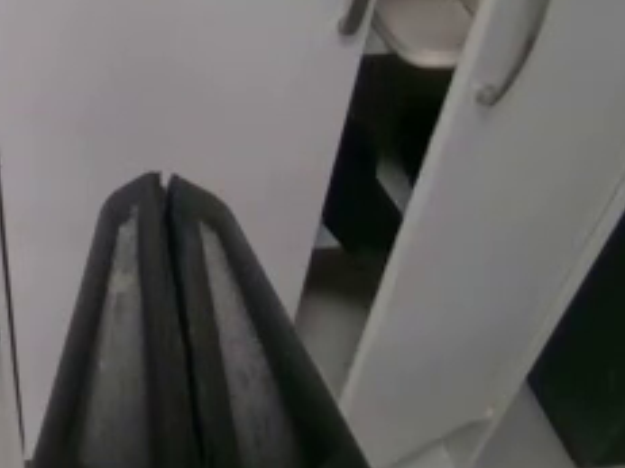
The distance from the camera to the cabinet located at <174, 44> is 568 millimetres.
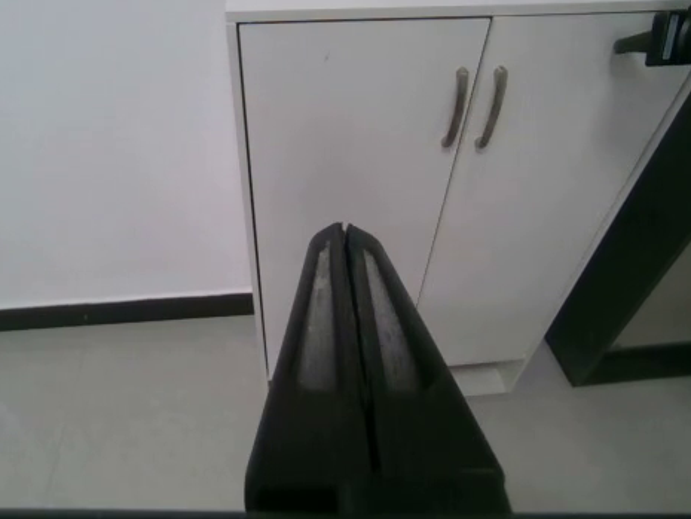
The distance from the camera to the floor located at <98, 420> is 974 millimetres.
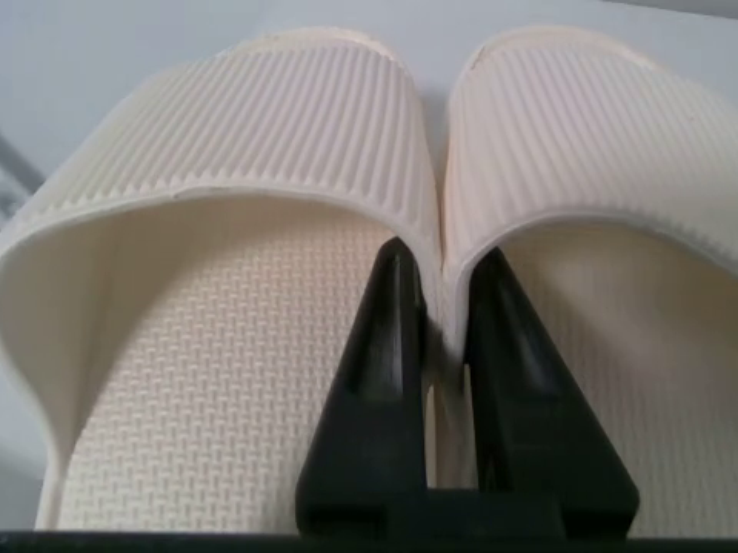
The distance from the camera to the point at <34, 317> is 164 millimetres.
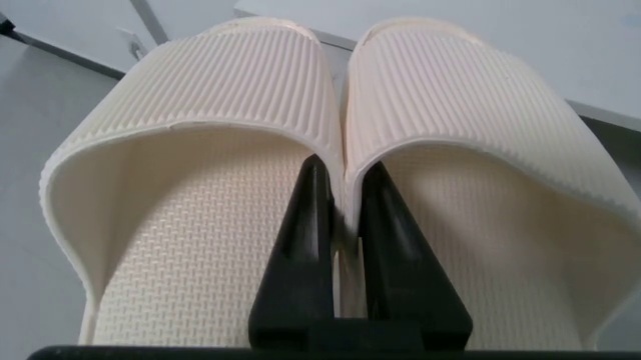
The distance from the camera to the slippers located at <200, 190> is 196 millimetres.
